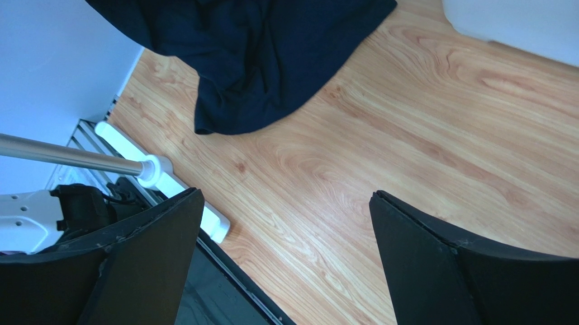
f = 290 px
Lateral offset, tool tip to the white plastic bin @ (533, 25)? Say it as you would aloud.
Twenty centimetres right.
Is the navy garment @ (266, 48) on the left or right of the gripper as seen in the photo?
Left.
In the approach direction, what's the distance between the fingertips and the navy garment @ (266, 48)? Say it as you would aloud.
Thirty-two centimetres.
How far ahead of your fingertips is the white plastic bin @ (533, 25), counting only the way the gripper faces? Say it as you would aloud.
Fifteen centimetres.
